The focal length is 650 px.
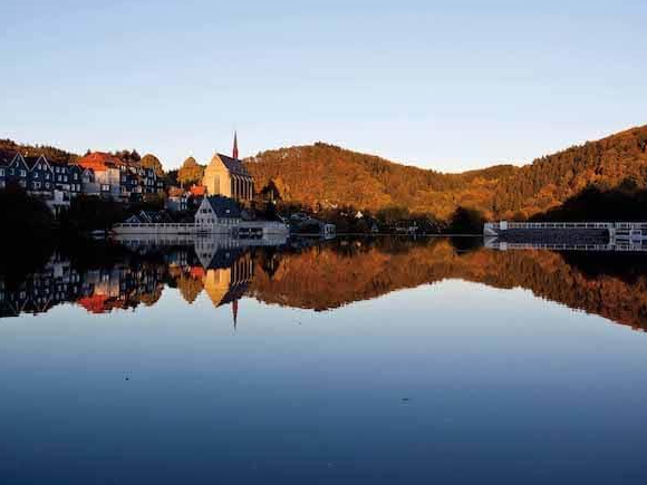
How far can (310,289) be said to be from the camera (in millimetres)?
24947

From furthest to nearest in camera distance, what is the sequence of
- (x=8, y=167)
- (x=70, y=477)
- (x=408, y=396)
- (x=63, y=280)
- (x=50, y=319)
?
(x=8, y=167)
(x=63, y=280)
(x=50, y=319)
(x=408, y=396)
(x=70, y=477)

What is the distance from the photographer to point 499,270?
33440mm

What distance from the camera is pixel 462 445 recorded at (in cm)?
744

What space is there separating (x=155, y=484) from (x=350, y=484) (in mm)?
1888

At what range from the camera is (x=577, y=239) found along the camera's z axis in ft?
238

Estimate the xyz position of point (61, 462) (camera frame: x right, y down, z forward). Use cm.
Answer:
(-275, 231, 708)

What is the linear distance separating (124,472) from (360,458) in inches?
95.6

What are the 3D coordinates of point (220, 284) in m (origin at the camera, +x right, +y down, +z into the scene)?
(-4.14, 1.71, 26.58)

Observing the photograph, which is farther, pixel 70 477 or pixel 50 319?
pixel 50 319

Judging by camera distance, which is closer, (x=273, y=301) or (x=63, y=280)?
(x=273, y=301)

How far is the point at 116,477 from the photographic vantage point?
21.8 feet

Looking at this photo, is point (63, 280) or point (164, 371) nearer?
point (164, 371)

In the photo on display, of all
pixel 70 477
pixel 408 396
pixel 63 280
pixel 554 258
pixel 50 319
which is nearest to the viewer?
pixel 70 477

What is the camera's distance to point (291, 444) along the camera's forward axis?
7491mm

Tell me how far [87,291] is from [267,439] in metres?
17.3

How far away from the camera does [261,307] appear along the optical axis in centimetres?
1992

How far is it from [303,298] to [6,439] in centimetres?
1455

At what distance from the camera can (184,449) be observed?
7368 millimetres

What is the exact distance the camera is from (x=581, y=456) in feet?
23.1

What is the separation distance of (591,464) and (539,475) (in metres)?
0.69

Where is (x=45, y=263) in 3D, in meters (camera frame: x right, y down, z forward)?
(-14.45, 1.09, 34.70)

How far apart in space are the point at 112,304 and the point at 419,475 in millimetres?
15419
